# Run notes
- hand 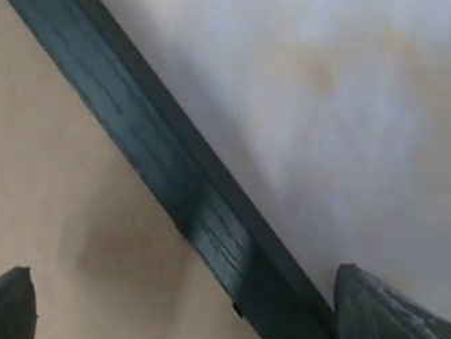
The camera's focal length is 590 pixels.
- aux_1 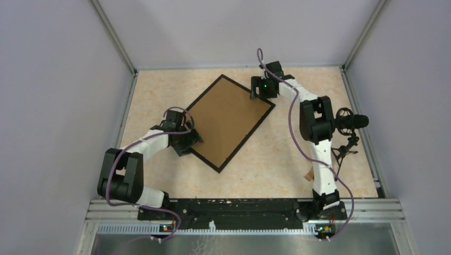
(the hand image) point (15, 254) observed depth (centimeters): 17.4
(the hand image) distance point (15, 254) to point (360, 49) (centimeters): 11.5
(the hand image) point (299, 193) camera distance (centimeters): 14.9
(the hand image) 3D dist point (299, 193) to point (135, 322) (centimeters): 6.1
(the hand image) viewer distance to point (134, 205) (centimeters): 16.1
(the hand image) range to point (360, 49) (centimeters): 13.9
